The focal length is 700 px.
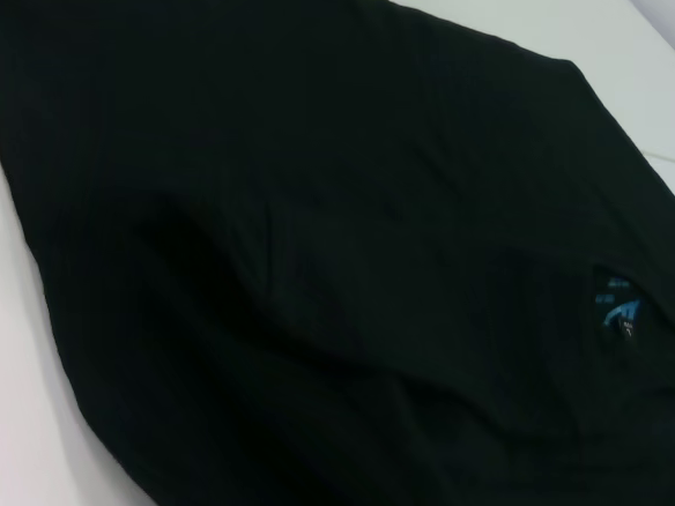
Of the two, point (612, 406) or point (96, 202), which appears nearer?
point (96, 202)

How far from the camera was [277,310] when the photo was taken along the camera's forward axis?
0.780ft

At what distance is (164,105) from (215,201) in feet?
0.187

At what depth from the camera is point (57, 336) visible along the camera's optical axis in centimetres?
19.8

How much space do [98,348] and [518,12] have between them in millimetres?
601

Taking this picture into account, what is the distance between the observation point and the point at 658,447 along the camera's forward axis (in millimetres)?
330

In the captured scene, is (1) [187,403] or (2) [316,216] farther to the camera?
(2) [316,216]

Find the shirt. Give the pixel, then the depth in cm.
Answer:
(316, 270), 27.0 cm

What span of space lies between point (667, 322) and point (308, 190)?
24.6cm

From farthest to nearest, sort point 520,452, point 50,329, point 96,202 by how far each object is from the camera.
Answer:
point 520,452 > point 96,202 > point 50,329

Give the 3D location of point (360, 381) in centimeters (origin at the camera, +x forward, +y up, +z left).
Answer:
(24.2, -4.5, -0.8)

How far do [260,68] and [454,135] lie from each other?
0.136m

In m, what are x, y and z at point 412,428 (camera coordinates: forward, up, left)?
(0.245, -0.061, -0.026)

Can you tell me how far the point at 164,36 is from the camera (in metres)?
0.321

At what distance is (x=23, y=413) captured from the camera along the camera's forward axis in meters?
0.182

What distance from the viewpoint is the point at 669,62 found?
90.8 centimetres

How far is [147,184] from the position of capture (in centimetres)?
24.5

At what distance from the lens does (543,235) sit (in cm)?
41.0
